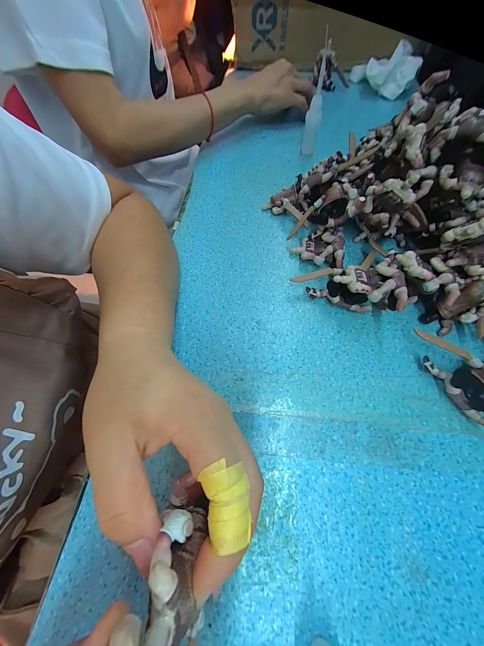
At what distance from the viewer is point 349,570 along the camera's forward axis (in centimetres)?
15.3

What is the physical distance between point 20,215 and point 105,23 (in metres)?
0.307

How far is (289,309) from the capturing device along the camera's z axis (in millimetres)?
241

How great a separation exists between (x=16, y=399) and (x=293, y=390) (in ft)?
0.698

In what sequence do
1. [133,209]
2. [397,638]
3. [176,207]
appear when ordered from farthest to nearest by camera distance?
[176,207] → [133,209] → [397,638]

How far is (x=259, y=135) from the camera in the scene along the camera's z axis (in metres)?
0.384

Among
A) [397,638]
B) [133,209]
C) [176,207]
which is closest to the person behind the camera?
[397,638]

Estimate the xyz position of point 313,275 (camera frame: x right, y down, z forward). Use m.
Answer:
(0.076, -0.050, 0.231)

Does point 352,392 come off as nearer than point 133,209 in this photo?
Yes

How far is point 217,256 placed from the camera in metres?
0.278

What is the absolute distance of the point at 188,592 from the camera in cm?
8.2

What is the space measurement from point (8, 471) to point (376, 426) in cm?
27.3

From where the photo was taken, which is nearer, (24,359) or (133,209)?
(24,359)

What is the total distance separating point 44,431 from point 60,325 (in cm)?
8.8

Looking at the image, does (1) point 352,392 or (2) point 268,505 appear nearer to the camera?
(2) point 268,505

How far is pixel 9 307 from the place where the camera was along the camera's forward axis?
0.516 ft

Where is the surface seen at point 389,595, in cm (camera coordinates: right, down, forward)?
(9.9, 18.2, 14.7)

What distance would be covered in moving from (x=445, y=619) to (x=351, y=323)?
0.691ft

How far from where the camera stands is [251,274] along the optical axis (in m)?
0.264

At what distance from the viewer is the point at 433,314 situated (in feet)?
0.717

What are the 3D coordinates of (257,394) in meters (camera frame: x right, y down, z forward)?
(0.015, 0.067, 0.206)

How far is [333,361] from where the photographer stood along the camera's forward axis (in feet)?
0.706

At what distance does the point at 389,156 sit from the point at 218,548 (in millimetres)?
327
